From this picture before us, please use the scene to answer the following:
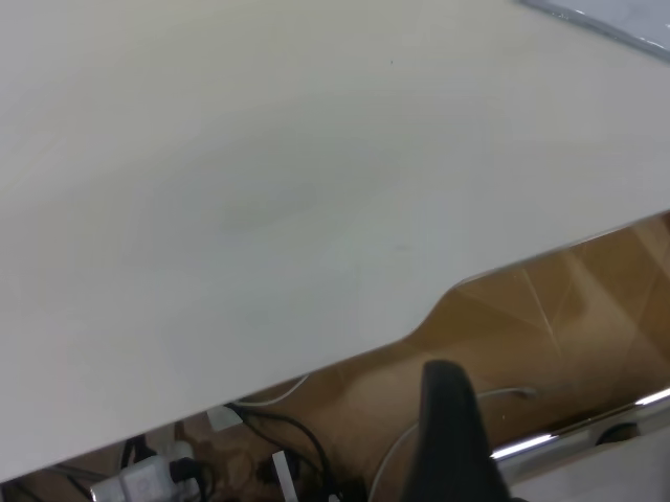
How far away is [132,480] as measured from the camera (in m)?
1.191

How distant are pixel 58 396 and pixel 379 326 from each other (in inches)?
8.17

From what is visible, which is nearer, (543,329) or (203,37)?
(203,37)

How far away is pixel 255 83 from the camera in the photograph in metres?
0.453

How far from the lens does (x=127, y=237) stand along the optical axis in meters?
0.429

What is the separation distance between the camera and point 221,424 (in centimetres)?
128.0

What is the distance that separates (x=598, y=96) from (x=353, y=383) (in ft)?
3.080

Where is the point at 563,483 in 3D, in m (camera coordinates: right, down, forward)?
(0.302, 0.308, 0.883)

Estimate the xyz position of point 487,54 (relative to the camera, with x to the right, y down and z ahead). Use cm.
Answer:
(10.3, -14.5, 45.9)

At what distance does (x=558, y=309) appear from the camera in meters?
1.325

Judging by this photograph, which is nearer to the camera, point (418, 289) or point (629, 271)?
point (418, 289)

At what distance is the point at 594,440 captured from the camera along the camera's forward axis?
4.001 ft

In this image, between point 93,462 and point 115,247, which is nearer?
point 115,247

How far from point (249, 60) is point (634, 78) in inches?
10.72

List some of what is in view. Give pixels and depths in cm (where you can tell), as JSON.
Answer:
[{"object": "power strip", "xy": [157, 475], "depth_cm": 119.8}, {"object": "bag", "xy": [628, 14]}]

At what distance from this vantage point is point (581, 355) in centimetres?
131.1

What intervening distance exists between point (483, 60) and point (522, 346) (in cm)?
95.1

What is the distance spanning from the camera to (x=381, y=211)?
434 millimetres
